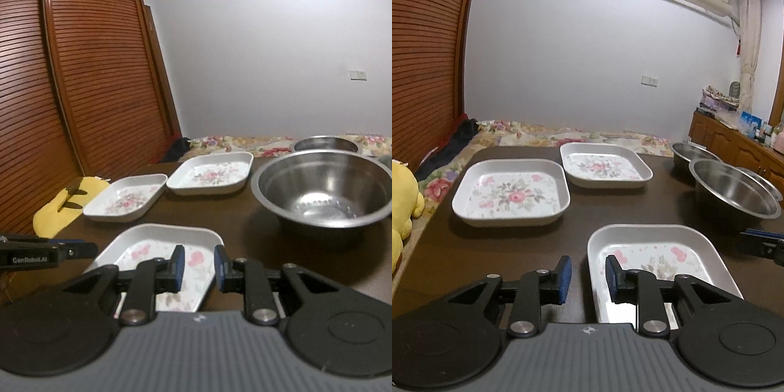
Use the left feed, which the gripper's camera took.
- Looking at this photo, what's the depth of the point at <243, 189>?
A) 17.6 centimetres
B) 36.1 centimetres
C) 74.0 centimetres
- B
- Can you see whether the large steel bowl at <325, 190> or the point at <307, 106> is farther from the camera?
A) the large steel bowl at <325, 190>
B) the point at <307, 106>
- B
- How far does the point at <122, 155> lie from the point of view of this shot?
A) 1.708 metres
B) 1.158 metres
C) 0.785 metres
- B
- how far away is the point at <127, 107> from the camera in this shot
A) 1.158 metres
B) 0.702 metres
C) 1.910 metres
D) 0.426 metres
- A
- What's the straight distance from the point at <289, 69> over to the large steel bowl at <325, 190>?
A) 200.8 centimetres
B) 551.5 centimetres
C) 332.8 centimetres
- A
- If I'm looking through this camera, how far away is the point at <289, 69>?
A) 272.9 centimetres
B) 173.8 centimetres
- B
